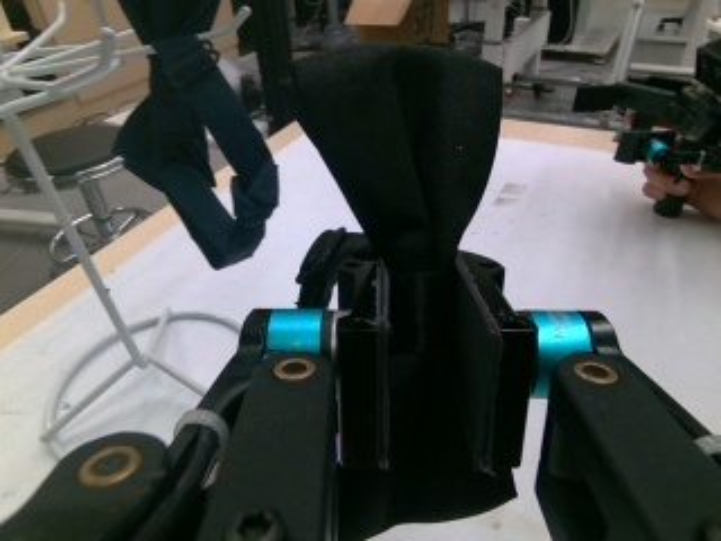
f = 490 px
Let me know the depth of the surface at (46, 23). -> 2.294 m
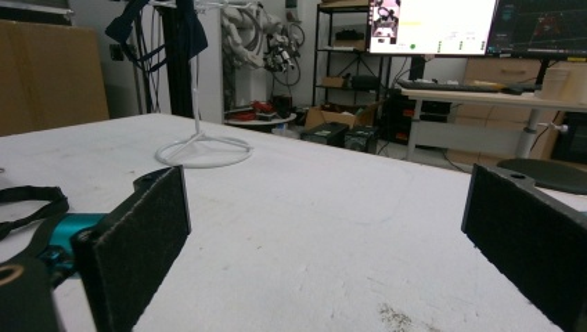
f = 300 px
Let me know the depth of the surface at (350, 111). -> 2.851 m
